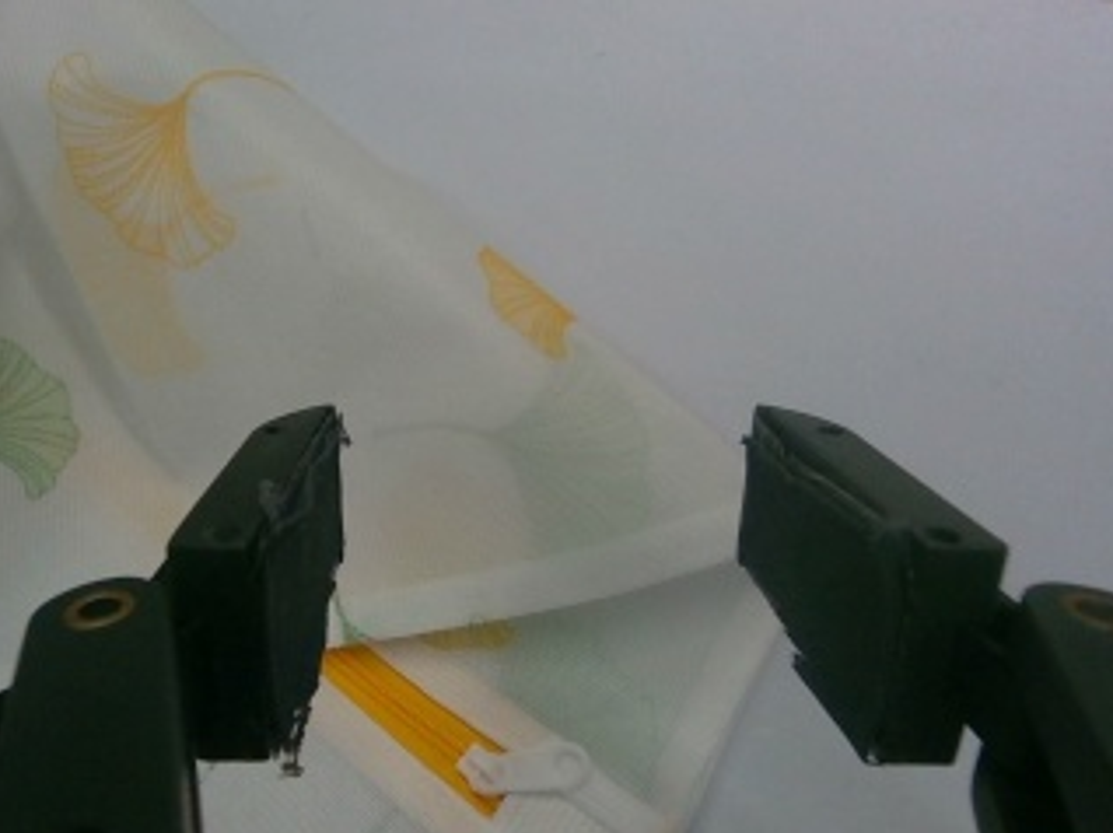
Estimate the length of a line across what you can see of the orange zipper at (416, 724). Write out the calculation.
Actual size ≈ 1.1 cm
Endpoints: (400, 745), (435, 702)
Size in pixels = √((435 − 400)² + (745 − 702)²) = 55 px
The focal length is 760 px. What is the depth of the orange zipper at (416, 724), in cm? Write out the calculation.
Distance = focal length × actual size ÷ size in pixels = 760 × 1.1 ÷ 55 = 15.2 cm
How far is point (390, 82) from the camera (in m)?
0.34
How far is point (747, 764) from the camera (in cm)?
15.0
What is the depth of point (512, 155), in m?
0.29
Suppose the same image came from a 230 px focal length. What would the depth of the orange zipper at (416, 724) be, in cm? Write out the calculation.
Distance = focal length × actual size ÷ size in pixels = 230 × 1.1 ÷ 55 = 4.6 cm
